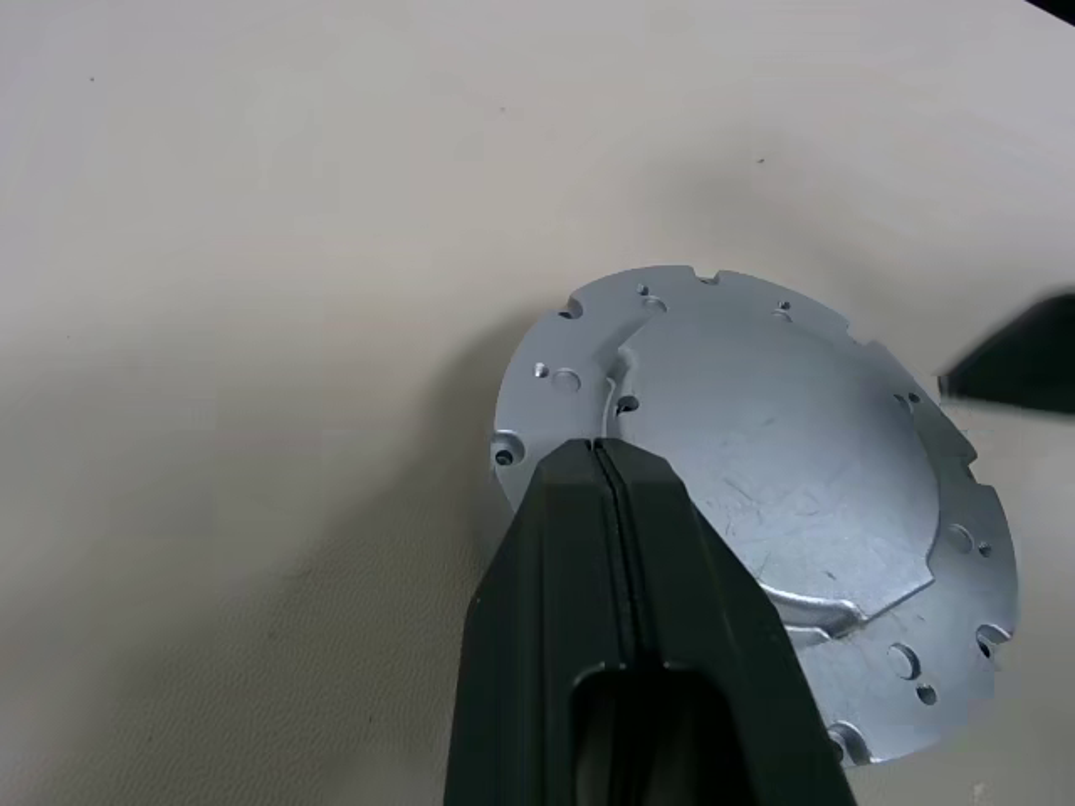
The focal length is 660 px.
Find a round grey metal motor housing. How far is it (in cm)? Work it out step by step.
Pixel: (827, 469)
Edge pixels: (518, 348), (1008, 637)
Span in pixels = √((1008 − 518)² + (637 − 348)²) = 569 px
Actual span ≈ 9.3 cm
Depth = focal length × actual span / span in pixels = 660 × 9.3 / 569 = 10.8 cm
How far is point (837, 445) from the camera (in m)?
0.11
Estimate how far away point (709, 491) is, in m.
0.10
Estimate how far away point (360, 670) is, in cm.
10.8
